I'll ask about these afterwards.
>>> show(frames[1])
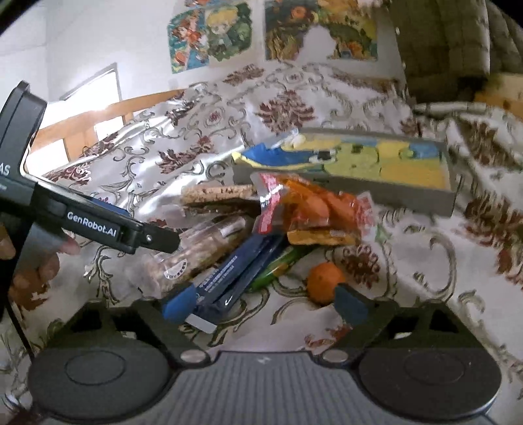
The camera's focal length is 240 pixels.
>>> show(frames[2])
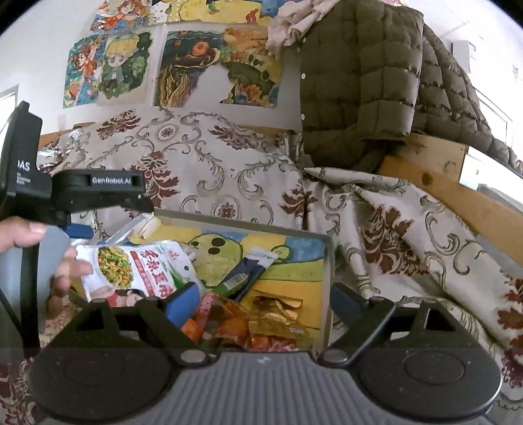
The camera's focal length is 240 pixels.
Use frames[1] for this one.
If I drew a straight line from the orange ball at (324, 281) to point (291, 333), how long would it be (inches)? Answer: 2.4 in.
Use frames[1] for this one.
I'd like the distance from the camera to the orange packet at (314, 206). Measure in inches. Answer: 8.9 in.
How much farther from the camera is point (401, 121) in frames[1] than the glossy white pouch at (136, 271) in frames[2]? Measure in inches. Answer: 10.9 in.
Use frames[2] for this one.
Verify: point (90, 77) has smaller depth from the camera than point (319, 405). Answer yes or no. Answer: No.
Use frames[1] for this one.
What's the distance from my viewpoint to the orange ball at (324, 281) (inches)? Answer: 7.4 in.
